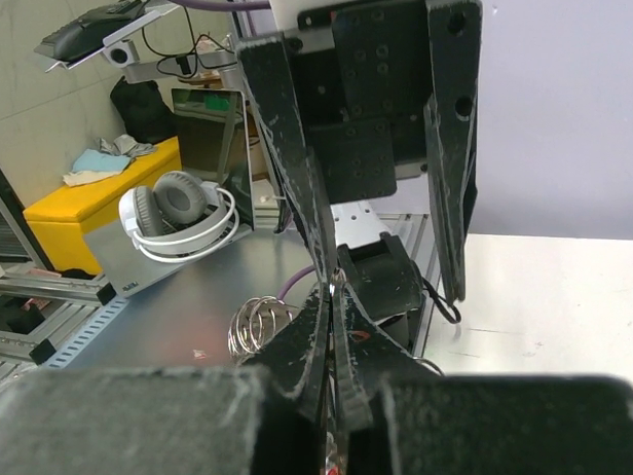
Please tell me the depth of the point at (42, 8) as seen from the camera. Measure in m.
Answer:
The point at (42, 8) sits about 2.366 metres away.
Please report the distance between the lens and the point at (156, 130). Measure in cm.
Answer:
280.7 centimetres or so.
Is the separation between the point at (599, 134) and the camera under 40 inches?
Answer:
yes
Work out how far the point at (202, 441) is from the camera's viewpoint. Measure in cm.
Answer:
Depth: 3.0 centimetres.
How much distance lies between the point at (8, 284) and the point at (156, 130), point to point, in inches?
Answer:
That's roughly 86.2 inches.
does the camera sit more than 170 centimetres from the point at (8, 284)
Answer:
no
